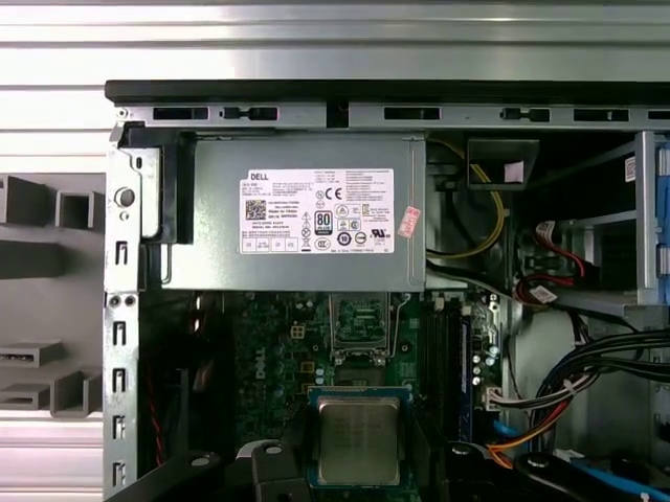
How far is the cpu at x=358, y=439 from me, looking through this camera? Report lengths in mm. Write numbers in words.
one hundred forty-seven millimetres
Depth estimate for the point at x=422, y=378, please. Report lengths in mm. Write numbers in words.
three hundred forty-six millimetres
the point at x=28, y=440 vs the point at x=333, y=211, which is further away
the point at x=28, y=440
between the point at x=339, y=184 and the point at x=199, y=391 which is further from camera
the point at x=199, y=391
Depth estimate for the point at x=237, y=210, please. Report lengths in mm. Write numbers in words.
two hundred eight millimetres
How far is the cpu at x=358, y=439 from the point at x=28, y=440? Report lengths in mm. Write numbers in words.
three hundred sixty-five millimetres
